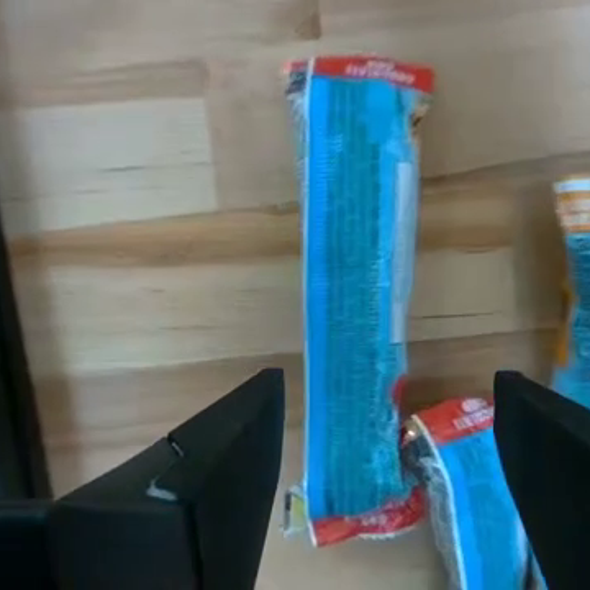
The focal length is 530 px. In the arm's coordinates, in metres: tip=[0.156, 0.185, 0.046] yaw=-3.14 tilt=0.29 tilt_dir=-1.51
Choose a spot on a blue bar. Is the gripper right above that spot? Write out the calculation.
Blue bar: pixel (353, 295)
Spot straight below the gripper: (383, 373)
Error right in the image: about -0.007 m
Error up in the image: about 0.019 m
Image right, in the arm's axes = (cos(yaw), sin(yaw)) = (cos(-3.14), sin(-3.14)) = (-1.000, -0.002)
Image up, in the arm's axes = (-sin(yaw), cos(yaw)) = (0.002, -1.000)
Move = error right * image right + error up * image up = -0.007 * (-1.000, -0.002) + 0.019 * (0.002, -1.000) = (0.007, -0.019) m
New position = tip + move = (0.156, 0.185) + (0.007, -0.019) = (0.163, 0.166) m
Distance to move = sqrt(0.007^2 + (-0.019)^2) = 0.02025 m
Lined up (within 0.02 m)? 0.02025 >= 0.02, so no
